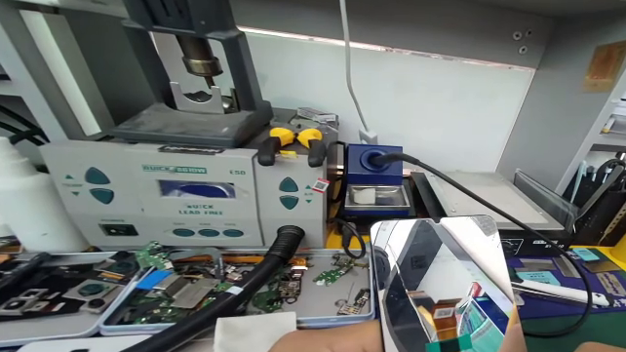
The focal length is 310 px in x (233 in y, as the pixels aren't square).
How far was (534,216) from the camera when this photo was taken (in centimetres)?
29.3

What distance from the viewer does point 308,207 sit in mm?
287

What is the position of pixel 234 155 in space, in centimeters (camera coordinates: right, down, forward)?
(-5.4, -1.8, 27.8)

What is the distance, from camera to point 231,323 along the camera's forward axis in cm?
22.2

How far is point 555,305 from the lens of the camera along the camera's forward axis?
21.4 centimetres

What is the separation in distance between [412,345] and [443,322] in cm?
2.0

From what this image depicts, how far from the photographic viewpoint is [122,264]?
320 millimetres

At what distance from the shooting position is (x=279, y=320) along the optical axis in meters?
0.23

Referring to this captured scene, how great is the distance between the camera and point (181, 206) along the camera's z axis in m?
0.30

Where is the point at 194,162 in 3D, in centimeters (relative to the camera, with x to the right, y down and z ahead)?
(-8.2, -1.1, 28.2)

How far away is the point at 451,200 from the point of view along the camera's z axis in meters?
0.34

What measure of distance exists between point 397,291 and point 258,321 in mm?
129

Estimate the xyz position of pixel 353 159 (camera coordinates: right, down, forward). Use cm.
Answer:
(5.1, -2.5, 39.4)

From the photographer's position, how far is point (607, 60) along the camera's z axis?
27.4 centimetres
